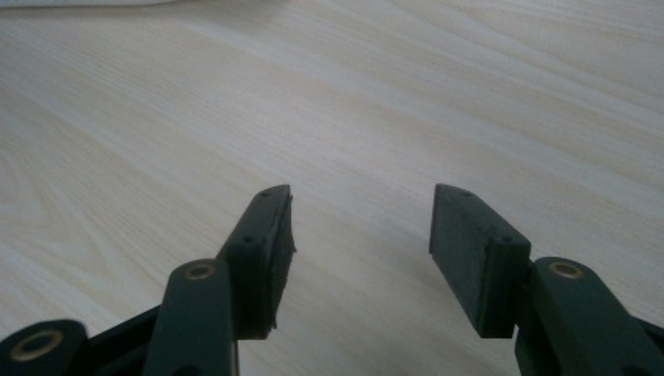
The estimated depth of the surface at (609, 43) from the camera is 6in.
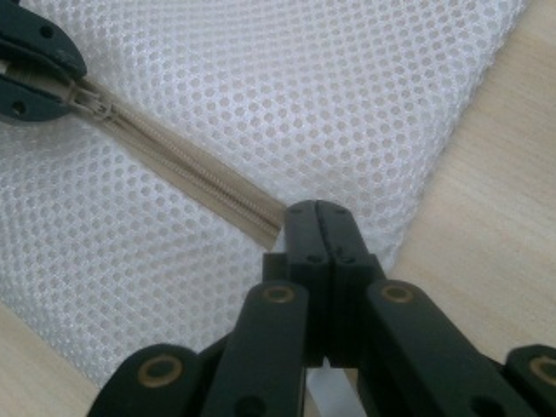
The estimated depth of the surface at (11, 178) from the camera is 5in.
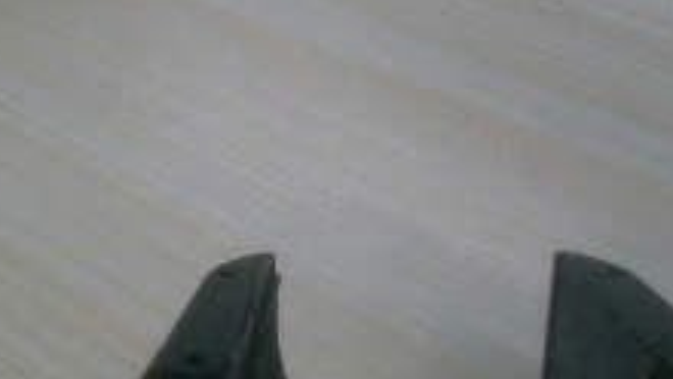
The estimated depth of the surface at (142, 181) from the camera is 7in.
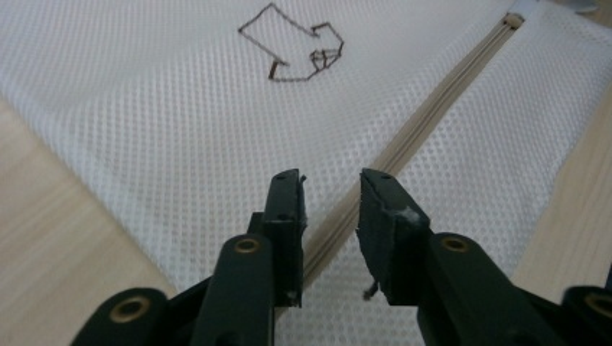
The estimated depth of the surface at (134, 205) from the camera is 6in.
